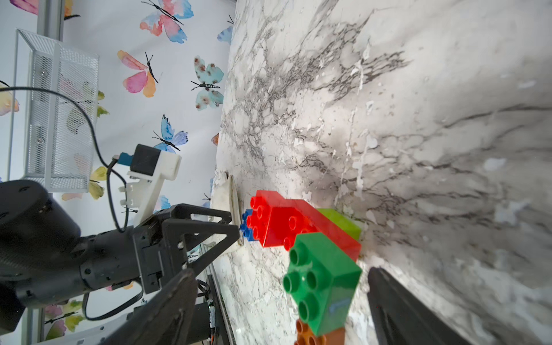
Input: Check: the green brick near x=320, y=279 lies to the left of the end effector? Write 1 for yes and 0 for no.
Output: 0
